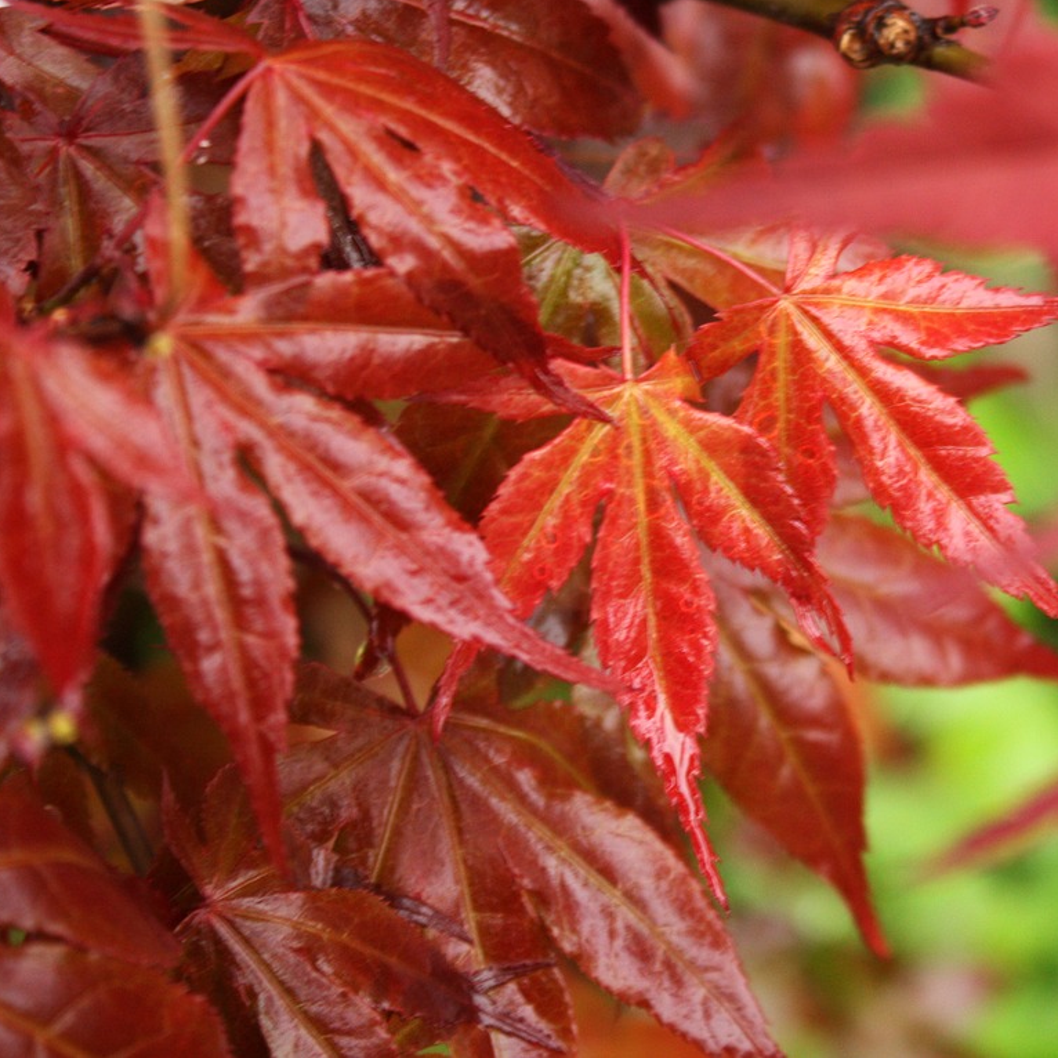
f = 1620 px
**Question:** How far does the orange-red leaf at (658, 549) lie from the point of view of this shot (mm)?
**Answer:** 164 millimeters

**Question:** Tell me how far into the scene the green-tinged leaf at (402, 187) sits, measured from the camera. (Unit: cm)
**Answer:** 15.2 centimeters

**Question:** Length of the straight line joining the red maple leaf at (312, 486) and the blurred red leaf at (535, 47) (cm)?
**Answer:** 6.6 centimeters

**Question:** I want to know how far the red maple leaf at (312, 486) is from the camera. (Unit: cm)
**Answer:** 14.4 centimeters

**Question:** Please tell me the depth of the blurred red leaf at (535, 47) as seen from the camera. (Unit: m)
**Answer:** 0.185 meters

